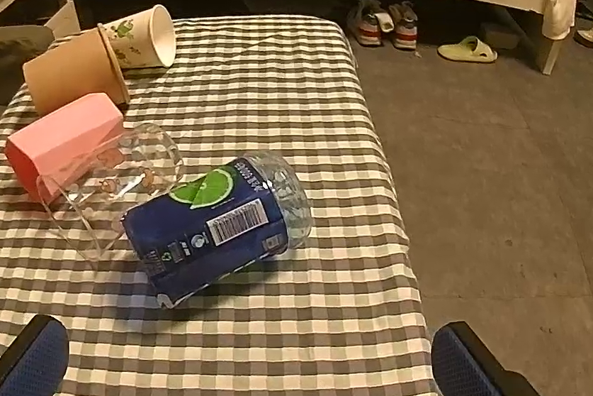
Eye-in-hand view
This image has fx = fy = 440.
Input: How wide does the hand have to open to take the blue cup near column 214, row 226?
Output: ~0.061 meters
Input: Who's closer to the camera, the white printed paper cup near column 143, row 38 or the blue cup near column 214, row 226?
Output: the blue cup
Input: how long is the blue cup near column 214, row 226
Output: ~0.109 meters
